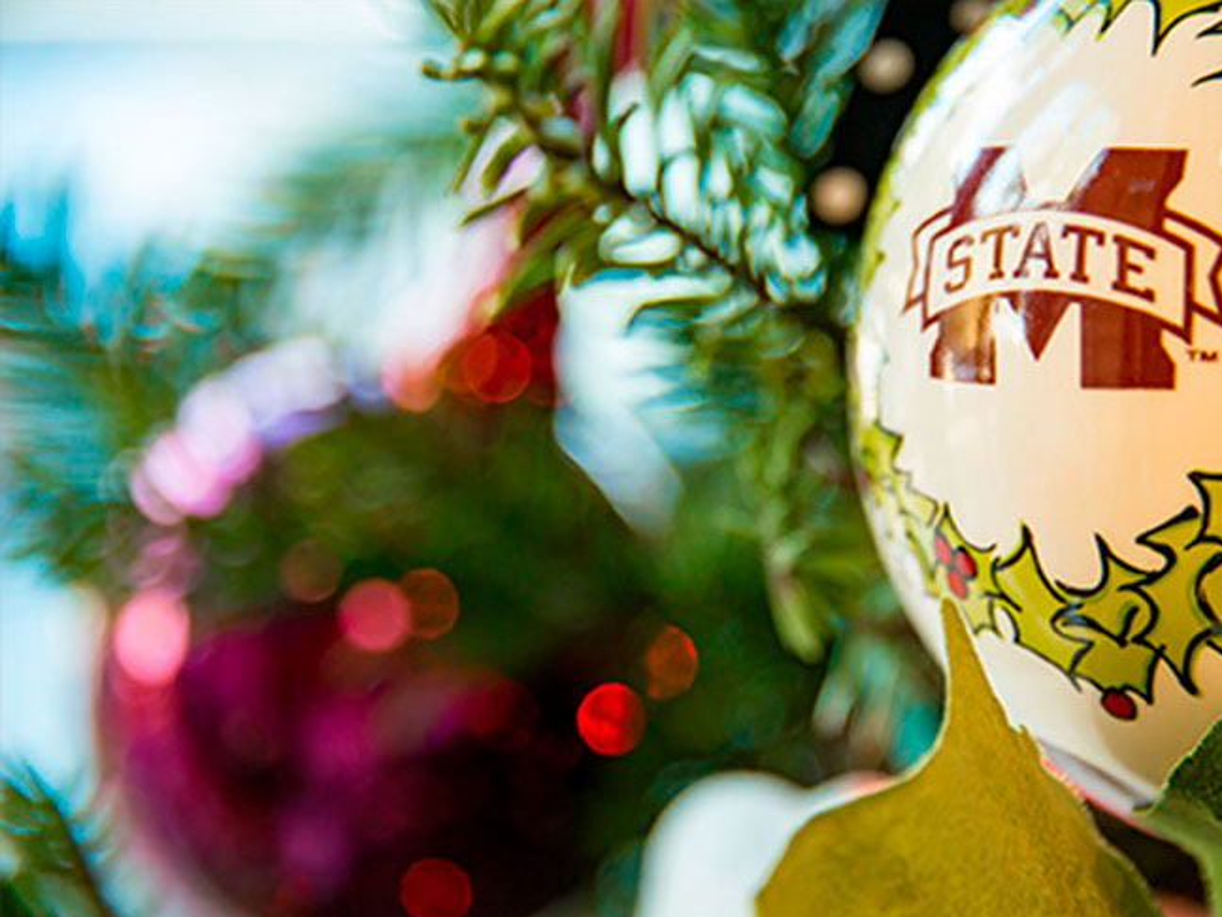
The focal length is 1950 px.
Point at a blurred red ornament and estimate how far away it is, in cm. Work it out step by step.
Location: (349, 780)
Edge pixels: (104, 731), (579, 829)
Apparent span = √((579 − 104)² + (829 − 731)²) = 485 px
True span ≈ 7.0 cm
Distance from the camera = focal length × true span ÷ apparent span = 1950 × 7.0 ÷ 485 = 28.1 cm
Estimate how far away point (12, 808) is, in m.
0.249
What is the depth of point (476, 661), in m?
0.282
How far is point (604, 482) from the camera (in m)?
0.283
